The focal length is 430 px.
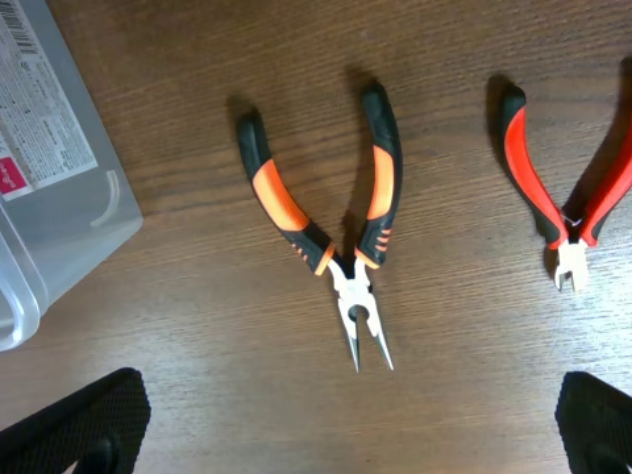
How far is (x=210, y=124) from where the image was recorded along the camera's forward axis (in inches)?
8.96

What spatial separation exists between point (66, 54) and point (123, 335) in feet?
0.575

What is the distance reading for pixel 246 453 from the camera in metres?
0.324

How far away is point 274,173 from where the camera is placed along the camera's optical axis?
21.8 centimetres

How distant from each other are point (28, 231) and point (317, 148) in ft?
0.424

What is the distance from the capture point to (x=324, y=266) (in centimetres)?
23.0

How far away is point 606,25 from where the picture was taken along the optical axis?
0.567ft

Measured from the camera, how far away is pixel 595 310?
225 mm

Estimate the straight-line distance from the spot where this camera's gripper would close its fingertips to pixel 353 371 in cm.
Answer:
18.8

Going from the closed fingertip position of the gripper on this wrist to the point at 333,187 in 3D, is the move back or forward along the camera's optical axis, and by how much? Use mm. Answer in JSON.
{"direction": "forward", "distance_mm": 133}

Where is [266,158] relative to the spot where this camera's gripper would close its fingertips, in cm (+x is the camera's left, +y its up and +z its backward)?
(3.2, 7.3, -12.0)

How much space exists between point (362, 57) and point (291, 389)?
21.1 cm

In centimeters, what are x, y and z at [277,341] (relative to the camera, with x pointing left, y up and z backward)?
(2.4, -6.7, -27.6)

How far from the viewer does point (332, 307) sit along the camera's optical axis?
25.8 centimetres

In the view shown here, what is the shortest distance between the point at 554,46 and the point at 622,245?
0.107 metres

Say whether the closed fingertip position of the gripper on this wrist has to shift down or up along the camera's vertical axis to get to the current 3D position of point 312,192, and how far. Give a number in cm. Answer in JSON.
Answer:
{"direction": "up", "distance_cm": 5.8}

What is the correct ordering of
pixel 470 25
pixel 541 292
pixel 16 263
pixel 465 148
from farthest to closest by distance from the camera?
1. pixel 541 292
2. pixel 465 148
3. pixel 470 25
4. pixel 16 263

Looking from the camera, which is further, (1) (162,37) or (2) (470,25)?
(1) (162,37)

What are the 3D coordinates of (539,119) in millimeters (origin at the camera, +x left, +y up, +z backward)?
(-106, 56, -193)

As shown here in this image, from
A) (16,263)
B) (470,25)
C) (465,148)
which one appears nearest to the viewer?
(16,263)

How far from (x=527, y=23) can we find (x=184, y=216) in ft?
0.659

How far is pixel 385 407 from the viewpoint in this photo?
28.1 cm

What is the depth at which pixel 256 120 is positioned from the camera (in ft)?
0.691

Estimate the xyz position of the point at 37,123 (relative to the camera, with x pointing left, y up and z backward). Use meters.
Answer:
(0.120, 0.049, -0.194)

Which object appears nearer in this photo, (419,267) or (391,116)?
(391,116)

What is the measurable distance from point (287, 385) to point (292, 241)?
11.6 cm
